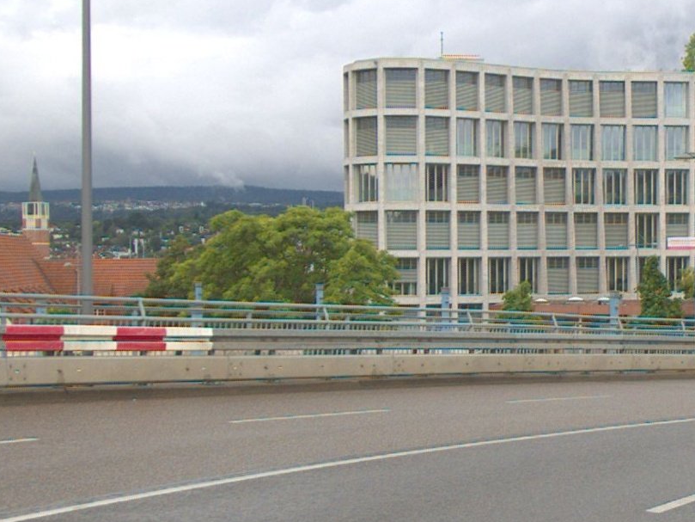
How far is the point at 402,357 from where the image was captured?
24.2 metres

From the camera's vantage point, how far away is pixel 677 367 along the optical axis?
3124 centimetres

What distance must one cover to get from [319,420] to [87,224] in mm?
4923

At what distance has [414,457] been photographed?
43.9ft

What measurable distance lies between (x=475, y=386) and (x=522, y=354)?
252cm

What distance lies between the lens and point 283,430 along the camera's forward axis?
50.9 ft

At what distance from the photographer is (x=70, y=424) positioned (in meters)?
15.6

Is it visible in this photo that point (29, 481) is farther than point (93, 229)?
No

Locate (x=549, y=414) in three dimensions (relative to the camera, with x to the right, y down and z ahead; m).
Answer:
(2.70, 1.96, 18.42)

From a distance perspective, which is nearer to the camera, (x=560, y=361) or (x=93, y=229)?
(x=93, y=229)

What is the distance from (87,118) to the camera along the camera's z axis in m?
19.8

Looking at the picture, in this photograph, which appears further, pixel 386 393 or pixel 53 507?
pixel 386 393

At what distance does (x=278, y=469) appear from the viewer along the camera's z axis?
484 inches

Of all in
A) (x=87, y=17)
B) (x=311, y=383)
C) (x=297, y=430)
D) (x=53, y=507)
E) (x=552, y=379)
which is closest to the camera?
(x=53, y=507)

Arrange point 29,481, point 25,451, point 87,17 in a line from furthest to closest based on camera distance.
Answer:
point 87,17
point 25,451
point 29,481

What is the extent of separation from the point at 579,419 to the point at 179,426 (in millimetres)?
5266

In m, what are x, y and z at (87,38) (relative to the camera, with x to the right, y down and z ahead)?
(-3.55, -2.92, 19.85)

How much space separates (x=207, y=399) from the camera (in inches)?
783

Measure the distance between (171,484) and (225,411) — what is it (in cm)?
666

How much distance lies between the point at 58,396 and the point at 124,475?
23.1ft

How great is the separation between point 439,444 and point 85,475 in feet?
14.2

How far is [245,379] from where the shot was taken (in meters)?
21.3

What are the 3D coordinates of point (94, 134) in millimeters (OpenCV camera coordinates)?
(-3482, -1669, 19944)
